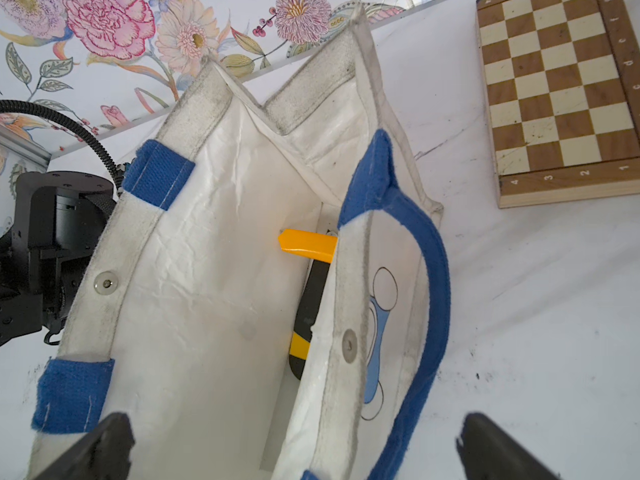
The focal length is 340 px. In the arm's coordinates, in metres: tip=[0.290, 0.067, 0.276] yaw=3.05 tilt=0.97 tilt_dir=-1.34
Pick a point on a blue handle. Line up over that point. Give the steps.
Blue handle: at (438, 293)
Spot straight below the gripper: (349, 428)
Offset right in the picture ≈ 0.037 m
Offset up in the picture ≈ 0.085 m
Picture right, in the arm's axes = (cos(yaw), sin(yaw)) = (cos(3.05), sin(3.05)) = (-0.996, 0.091)
Picture up, in the arm's axes = (-sin(yaw), cos(yaw)) = (-0.091, -0.996)
Move = offset right · picture right + offset up · picture up = 0.037 · (-0.996, 0.091) + 0.085 · (-0.091, -0.996) = (-0.045, -0.081) m
New position = tip + move = (0.290, 0.067) + (-0.045, -0.081) = (0.245, -0.014) m
Distance to move = √((-0.045)² + (-0.081)²) = 0.093 m
Lined up to begin with (within 0.02 m)? 0.093 ≥ 0.02, so no
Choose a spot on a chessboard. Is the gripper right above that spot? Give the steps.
Chessboard: at (568, 80)
Spot straight below the gripper: (349, 428)
Offset right in the picture ≈ 0.183 m
Offset up in the picture ≈ 0.275 m
Picture right, in the arm's axes = (cos(yaw), sin(yaw)) = (cos(3.05), sin(3.05)) = (-0.996, 0.091)
Picture up, in the arm's axes = (-sin(yaw), cos(yaw)) = (-0.091, -0.996)
Move = offset right · picture right + offset up · picture up = 0.183 · (-0.996, 0.091) + 0.275 · (-0.091, -0.996) = (-0.207, -0.257) m
New position = tip + move = (0.290, 0.067) + (-0.207, -0.257) = (0.083, -0.190) m
Distance to move = √((-0.207)² + (-0.257)²) = 0.330 m
Lined up (within 0.02 m)? 0.330 ≥ 0.02, so no
